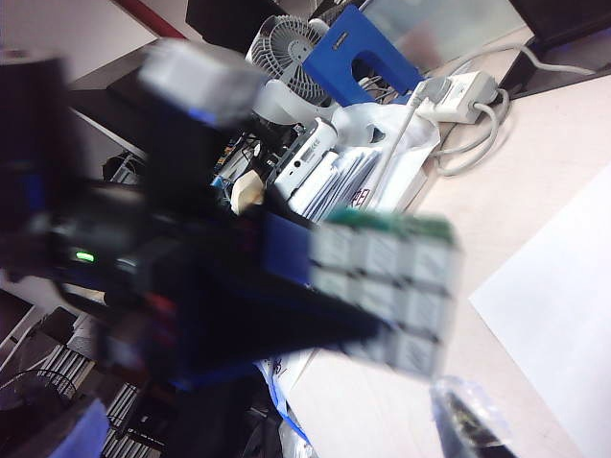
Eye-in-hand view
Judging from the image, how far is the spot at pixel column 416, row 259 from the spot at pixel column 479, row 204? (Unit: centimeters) I get 31.4 centimeters.
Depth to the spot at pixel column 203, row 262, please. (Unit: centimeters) 16.4 centimeters or so.
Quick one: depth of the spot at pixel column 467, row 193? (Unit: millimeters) It's roughly 480 millimeters from the lens.
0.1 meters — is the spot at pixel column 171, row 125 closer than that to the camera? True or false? false
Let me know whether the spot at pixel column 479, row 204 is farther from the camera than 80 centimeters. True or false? false
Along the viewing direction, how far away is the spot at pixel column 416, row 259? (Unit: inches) It's about 6.7 inches away.
